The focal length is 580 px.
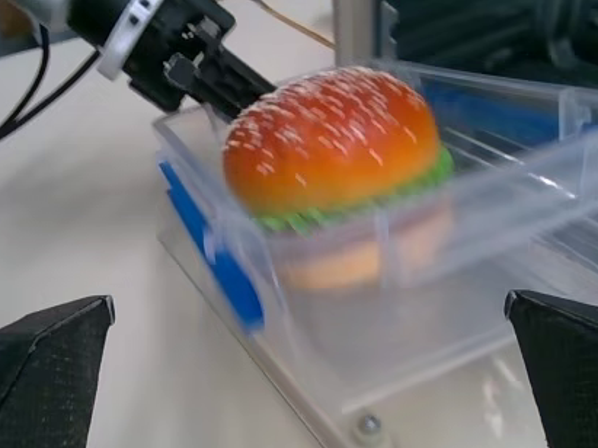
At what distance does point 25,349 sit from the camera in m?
0.071

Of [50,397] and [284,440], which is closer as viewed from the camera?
[50,397]

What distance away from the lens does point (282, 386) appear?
0.881ft

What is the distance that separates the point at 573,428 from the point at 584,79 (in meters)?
0.402

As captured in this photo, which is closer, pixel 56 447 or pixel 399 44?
pixel 56 447

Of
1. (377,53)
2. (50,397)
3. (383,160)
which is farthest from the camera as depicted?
(377,53)

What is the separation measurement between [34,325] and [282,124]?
166 mm

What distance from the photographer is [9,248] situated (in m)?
0.380

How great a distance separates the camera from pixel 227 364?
0.934ft

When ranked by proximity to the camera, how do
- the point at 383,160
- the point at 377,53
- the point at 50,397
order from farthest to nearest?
the point at 377,53 > the point at 383,160 > the point at 50,397

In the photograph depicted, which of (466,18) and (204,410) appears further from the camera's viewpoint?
(466,18)

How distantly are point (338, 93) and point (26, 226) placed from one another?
0.874 ft

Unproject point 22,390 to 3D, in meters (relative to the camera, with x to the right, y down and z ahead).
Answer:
(-0.033, 0.020, 0.067)

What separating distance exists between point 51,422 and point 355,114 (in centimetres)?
18.0

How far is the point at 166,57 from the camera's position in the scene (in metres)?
0.300

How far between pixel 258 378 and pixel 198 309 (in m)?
0.063

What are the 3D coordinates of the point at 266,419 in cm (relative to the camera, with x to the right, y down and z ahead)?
(-1.5, 8.9, 25.6)

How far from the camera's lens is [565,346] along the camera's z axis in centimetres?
8.4

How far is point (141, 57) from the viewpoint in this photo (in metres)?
0.297

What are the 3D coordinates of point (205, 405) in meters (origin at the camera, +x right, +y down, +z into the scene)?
(-0.044, 0.086, 0.267)

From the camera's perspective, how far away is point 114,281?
0.342m

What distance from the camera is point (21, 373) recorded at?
0.222 ft

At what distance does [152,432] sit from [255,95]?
0.181 metres
